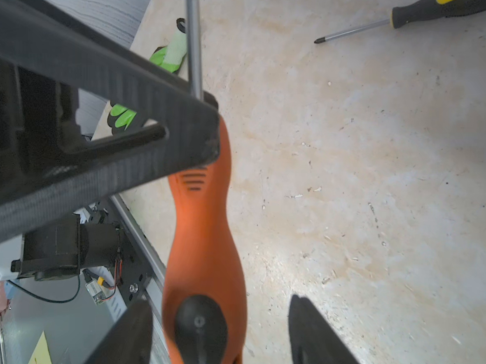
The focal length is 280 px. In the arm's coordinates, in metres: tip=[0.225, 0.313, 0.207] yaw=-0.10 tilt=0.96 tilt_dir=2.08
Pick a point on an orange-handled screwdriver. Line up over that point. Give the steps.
Orange-handled screwdriver: pixel (202, 224)
Going straight down, the gripper lands at: (222, 301)
Gap right in the image ≈ -0.001 m
Gap up in the image ≈ 0.024 m
Image right, in the arm's axes = (cos(yaw), sin(yaw)) = (cos(-0.10), sin(-0.10)) = (0.995, -0.100)
Image up, in the arm's axes = (-sin(yaw), cos(yaw)) = (0.100, 0.995)
Move = gap right × image right + gap up × image up = -0.001 × (0.995, -0.100) + 0.024 × (0.100, 0.995) = (0.001, 0.024) m
Goal = tip + move = (0.225, 0.313) + (0.001, 0.024) = (0.226, 0.337) m
Distance to move = √(0.001² + 0.024²) = 0.024 m
Lined up before the move (within 0.02 m)? 0.024 ≥ 0.02, so no
